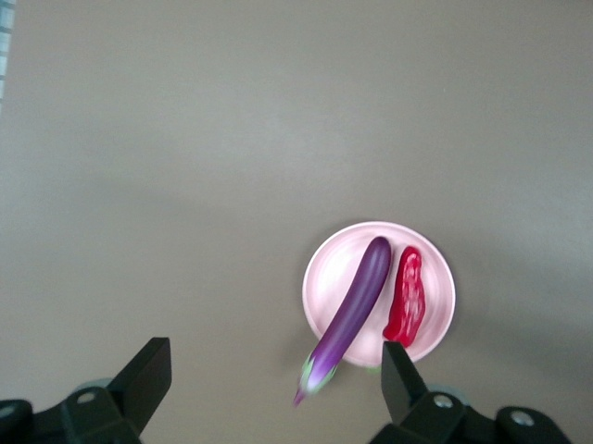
(1) Judging by the image, how wide do you think the long glossy purple eggplant is?
A) 6.6 centimeters B) 1.7 centimeters C) 3.3 centimeters D) 0.9 centimeters
Solution: C
(2) How big is the long glossy purple eggplant along its longest side?
A) 15.0 centimeters B) 23.0 centimeters
Solution: B
